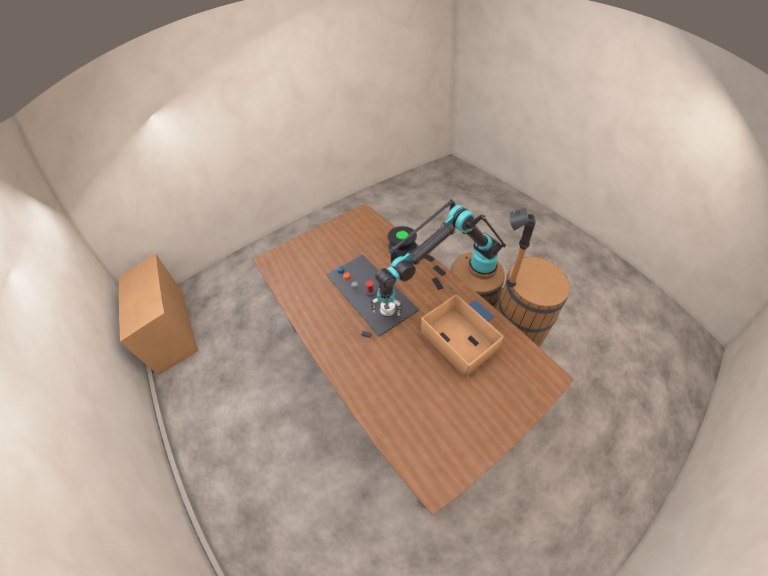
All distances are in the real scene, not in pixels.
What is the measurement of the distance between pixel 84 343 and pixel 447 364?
100.11 inches

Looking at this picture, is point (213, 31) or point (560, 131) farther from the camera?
point (560, 131)

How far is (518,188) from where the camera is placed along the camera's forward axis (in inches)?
155.24

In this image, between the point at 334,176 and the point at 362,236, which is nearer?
the point at 362,236

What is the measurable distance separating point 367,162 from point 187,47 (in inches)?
101.06

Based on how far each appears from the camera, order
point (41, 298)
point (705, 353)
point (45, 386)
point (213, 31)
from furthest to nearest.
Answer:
1. point (705, 353)
2. point (213, 31)
3. point (41, 298)
4. point (45, 386)

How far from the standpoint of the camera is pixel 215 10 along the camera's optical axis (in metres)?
1.75

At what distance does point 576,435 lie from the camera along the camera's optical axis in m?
1.92

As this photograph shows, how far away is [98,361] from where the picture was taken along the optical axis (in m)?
1.73

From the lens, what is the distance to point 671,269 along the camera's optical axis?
2491 millimetres

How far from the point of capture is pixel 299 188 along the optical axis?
11.629ft

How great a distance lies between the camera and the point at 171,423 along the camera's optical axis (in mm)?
2159

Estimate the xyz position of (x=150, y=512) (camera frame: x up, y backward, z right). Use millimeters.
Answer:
(-1430, -1303, -1487)

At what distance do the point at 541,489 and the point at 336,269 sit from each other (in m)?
2.04

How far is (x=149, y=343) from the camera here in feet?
7.30

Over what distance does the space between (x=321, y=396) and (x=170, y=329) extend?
142.0 cm

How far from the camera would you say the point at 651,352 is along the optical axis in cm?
224.7

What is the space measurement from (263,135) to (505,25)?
3.00 meters

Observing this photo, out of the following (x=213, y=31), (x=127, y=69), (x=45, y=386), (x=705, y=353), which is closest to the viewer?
(x=45, y=386)

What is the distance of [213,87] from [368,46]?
1.71 metres

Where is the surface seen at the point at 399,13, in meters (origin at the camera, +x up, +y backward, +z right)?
(3.102, -2.702, 0.175)

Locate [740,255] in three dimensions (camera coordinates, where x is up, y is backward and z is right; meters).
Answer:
(0.309, -1.674, 3.385)
